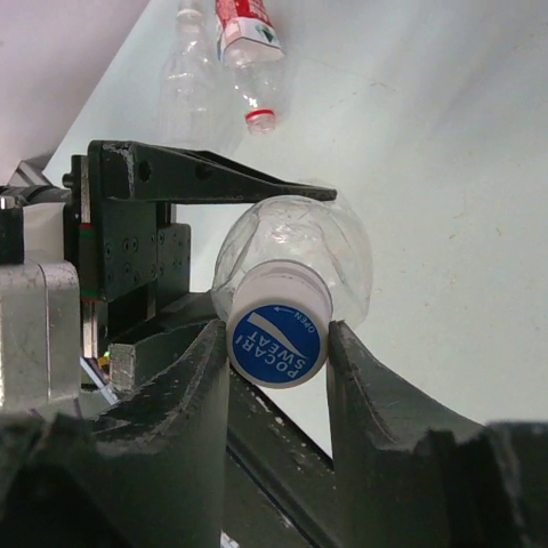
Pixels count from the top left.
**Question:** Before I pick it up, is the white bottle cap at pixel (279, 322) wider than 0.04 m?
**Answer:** no

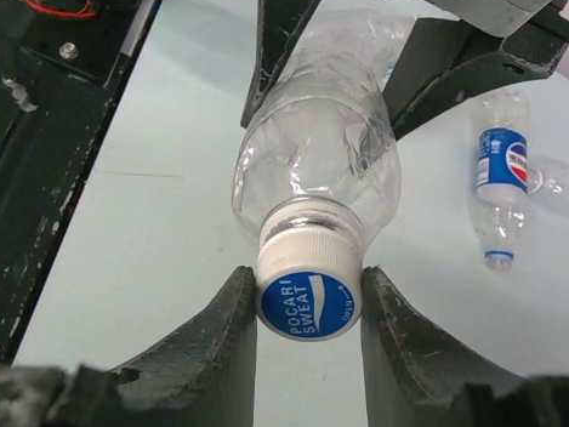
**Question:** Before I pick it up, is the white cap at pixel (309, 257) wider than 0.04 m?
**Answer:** no

